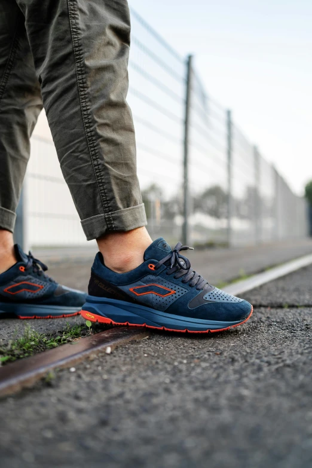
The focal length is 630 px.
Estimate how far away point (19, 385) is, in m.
0.805
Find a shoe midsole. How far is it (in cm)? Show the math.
Pixel: (147, 315)
Edge pixels: (83, 305), (242, 321)
Span in pixels = √((242 - 83)² + (321 - 305)²) = 160 px
Physical span ≈ 27.5 cm
Depth = focal length · physical span / span in pixels = 630 · 27.5 / 160 = 108.3 cm
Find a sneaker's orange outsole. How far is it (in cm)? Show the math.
Pixel: (161, 328)
Edge pixels: (81, 315), (246, 321)
Span in pixels = √((246 - 81)² + (321 - 315)²) = 165 px
Physical span ≈ 28.8 cm
Depth = focal length · physical span / span in pixels = 630 · 28.8 / 165 = 110.0 cm
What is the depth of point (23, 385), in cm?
80.8
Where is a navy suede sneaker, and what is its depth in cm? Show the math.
Pixel: (162, 296)
Edge pixels: (89, 285), (251, 308)
Span in pixels = √((251 - 89)² + (308 - 285)²) = 164 px
Physical span ≈ 28.2 cm
Depth = focal length · physical span / span in pixels = 630 · 28.2 / 164 = 108.3 cm
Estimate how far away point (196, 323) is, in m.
1.062
